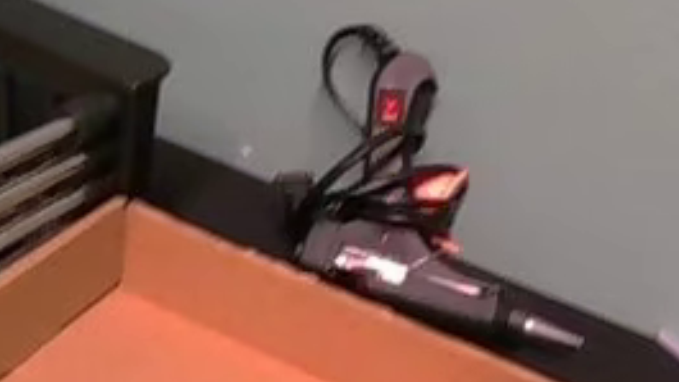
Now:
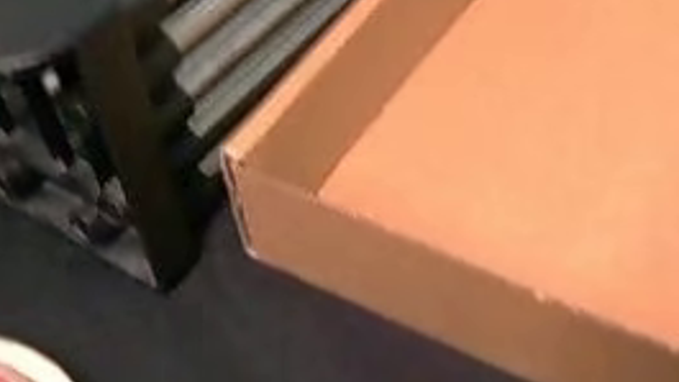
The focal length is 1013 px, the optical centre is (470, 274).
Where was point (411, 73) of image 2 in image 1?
out of view
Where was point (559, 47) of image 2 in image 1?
out of view
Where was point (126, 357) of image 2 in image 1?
out of view
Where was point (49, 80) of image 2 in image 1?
out of view
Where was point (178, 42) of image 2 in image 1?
out of view
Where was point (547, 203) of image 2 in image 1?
out of view
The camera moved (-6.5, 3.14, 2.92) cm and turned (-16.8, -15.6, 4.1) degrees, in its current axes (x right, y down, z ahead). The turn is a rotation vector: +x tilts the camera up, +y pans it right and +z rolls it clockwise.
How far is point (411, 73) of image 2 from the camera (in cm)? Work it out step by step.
In image 1: out of view, so can't triangulate
Depth by eye: about 32.0 cm
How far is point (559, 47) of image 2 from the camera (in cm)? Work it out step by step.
In image 1: out of view, so can't triangulate
Depth by eye: about 32.9 cm
